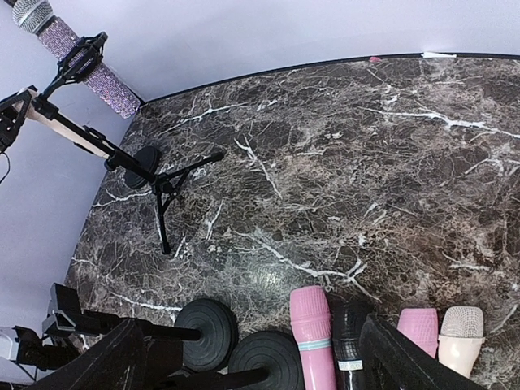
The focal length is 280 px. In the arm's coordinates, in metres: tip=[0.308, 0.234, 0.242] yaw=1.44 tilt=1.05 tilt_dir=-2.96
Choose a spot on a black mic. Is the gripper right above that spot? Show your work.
Black mic: at (349, 316)
Going straight down, the gripper lands at: (346, 334)
Offset right in the image ≈ 0.004 m
Offset up in the image ≈ 0.019 m
Image right, in the arm's axes = (cos(yaw), sin(yaw)) = (cos(1.44), sin(1.44)) = (0.130, 0.991)
Image up, in the arm's axes = (-sin(yaw), cos(yaw)) = (-0.991, 0.130)
Move = offset right × image right + offset up × image up = 0.004 × (0.130, 0.991) + 0.019 × (-0.991, 0.130) = (-0.018, 0.006) m
Target = tip + move = (0.308, 0.234) + (-0.018, 0.006) = (0.290, 0.240) m
Length of the move = √((-0.018)² + 0.006²) = 0.019 m
Lined up (within 0.02 m)? 0.019 < 0.02, so yes
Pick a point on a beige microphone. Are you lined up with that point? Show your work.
Beige microphone: at (461, 337)
Going straight down, the gripper lands at: (346, 334)
Offset right in the image ≈ 0.111 m
Offset up in the image ≈ -0.022 m
Image right, in the arm's axes = (cos(yaw), sin(yaw)) = (cos(1.44), sin(1.44)) = (0.130, 0.991)
Image up, in the arm's axes = (-sin(yaw), cos(yaw)) = (-0.991, 0.130)
Move = offset right × image right + offset up × image up = 0.111 × (0.130, 0.991) + (-0.022) × (-0.991, 0.130) = (0.036, 0.107) m
Target = tip + move = (0.308, 0.234) + (0.036, 0.107) = (0.344, 0.341) m
Length of the move = √(0.036² + 0.107²) = 0.113 m
Lined up (within 0.02 m)? 0.113 ≥ 0.02, so no
